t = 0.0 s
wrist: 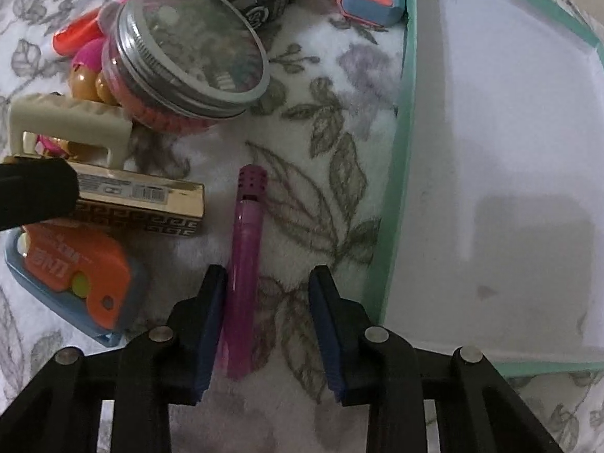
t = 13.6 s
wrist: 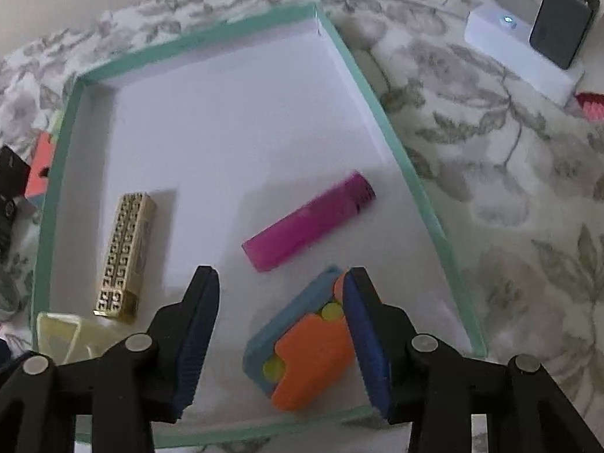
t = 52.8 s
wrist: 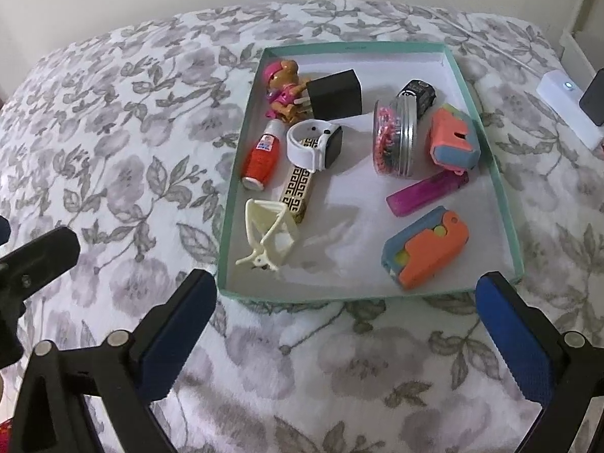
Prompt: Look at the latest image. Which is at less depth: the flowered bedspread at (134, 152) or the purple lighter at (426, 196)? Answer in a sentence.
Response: That's the purple lighter.

